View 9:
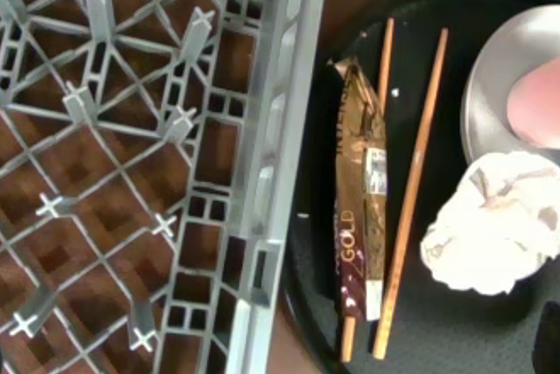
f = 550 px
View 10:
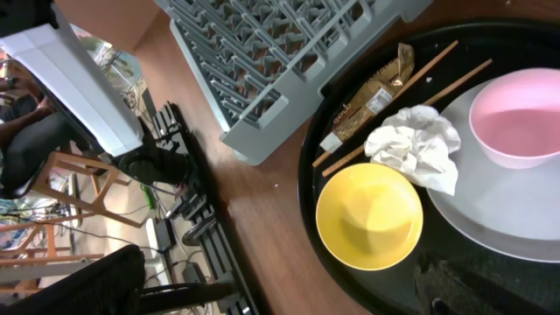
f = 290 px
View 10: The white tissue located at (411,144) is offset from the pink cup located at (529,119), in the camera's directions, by 4 inches left, 1 inch down and 1 inch forward.
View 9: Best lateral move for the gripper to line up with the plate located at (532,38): right.
